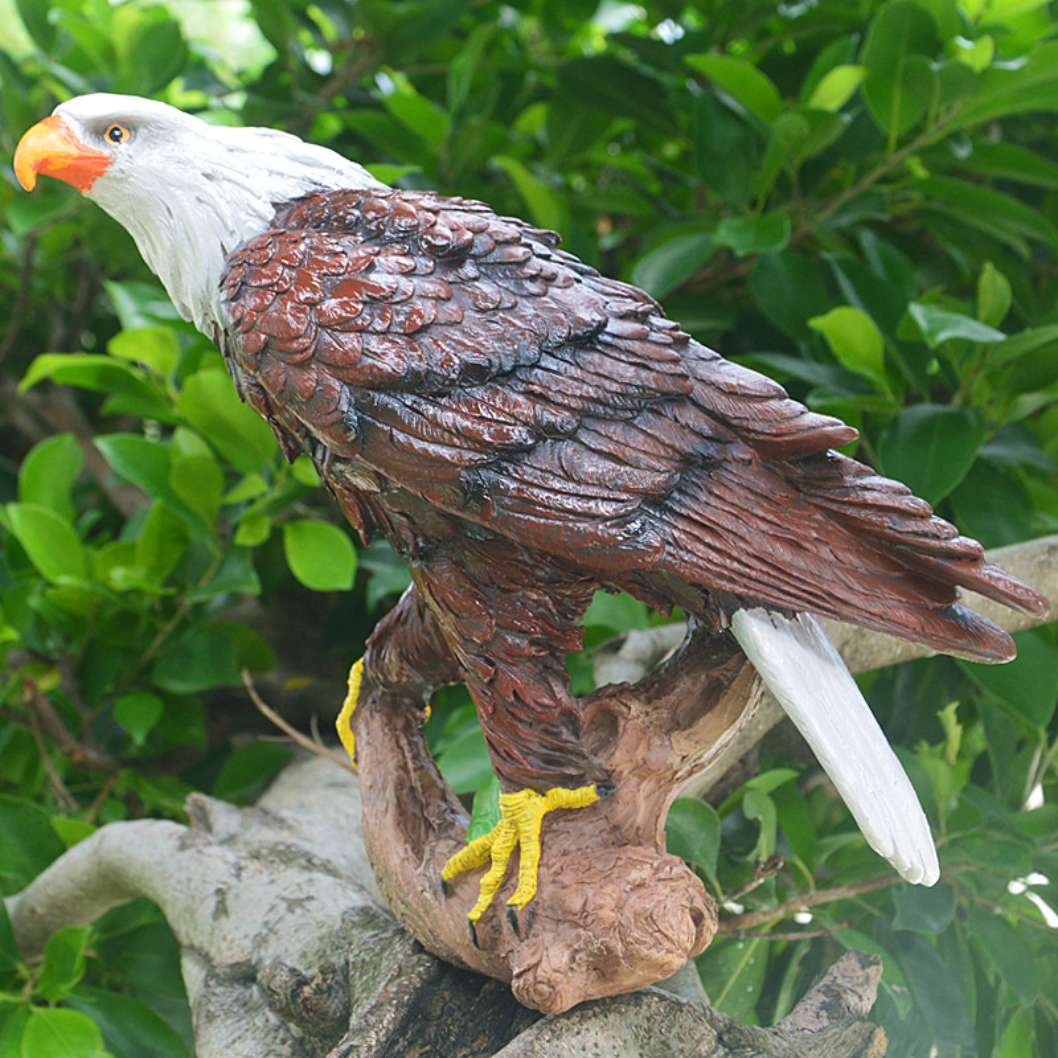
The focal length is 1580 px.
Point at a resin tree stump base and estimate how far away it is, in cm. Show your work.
Pixel: (586, 849)
Opposite edges: (364, 798), (697, 877)
Size in the image = √((697 − 364)² + (877 − 798)²) = 342 px
Actual size ≈ 12.4 cm
Depth = focal length × actual size ÷ size in the image = 1580 × 12.4 ÷ 342 = 57.3 cm
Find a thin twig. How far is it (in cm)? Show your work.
Pixel: (807, 902)
Opposite edges: (721, 927), (898, 876)
Size in the image = √((898 − 721)² + (927 − 876)²) = 184 px
Actual size ≈ 7.7 cm
Depth = focal length × actual size ÷ size in the image = 1580 × 7.7 ÷ 184 = 66.1 cm
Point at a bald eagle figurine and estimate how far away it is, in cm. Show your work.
Pixel: (530, 451)
Opposite edges: (62, 110), (935, 856)
Size in the image = √((935 − 62)² + (856 − 110)²) = 1148 px
Actual size ≈ 37.7 cm
Depth = focal length × actual size ÷ size in the image = 1580 × 37.7 ÷ 1148 = 51.9 cm
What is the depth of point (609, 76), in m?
0.883
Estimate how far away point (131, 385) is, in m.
0.828
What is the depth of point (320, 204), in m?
0.535
